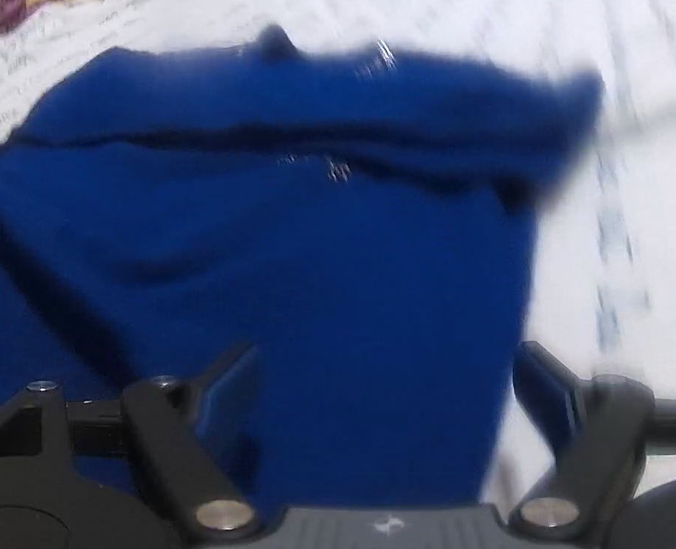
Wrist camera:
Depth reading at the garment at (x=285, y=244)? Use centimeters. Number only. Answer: 26
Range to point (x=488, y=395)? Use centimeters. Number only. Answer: 19
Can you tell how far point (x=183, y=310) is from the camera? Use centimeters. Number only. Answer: 24
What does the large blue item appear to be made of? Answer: It appears to be made of soft fabric.
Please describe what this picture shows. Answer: The picture shows a dark two-fingered gripper positioned over a partly folded blue garment that lies on a white patterned cloth.
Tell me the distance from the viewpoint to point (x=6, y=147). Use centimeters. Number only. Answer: 39
